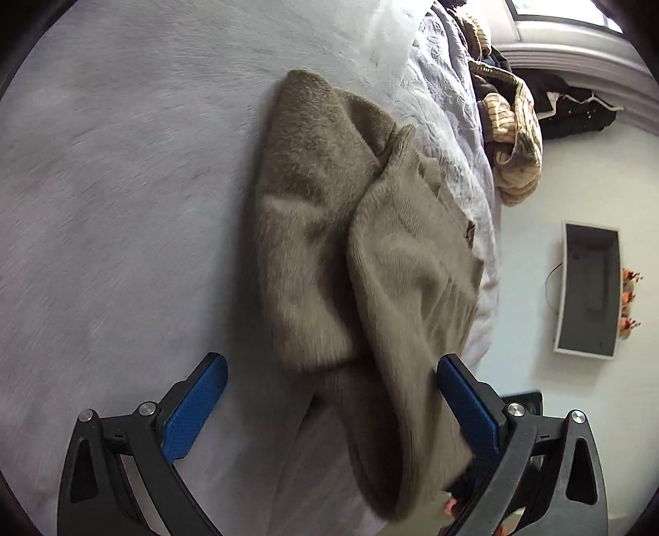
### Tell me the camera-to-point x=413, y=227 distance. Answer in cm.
19.1 centimeters

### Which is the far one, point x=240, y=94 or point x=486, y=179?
Point x=486, y=179

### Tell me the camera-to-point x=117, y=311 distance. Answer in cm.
7.0 centimeters

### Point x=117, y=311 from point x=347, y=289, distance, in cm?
10.6 centimeters

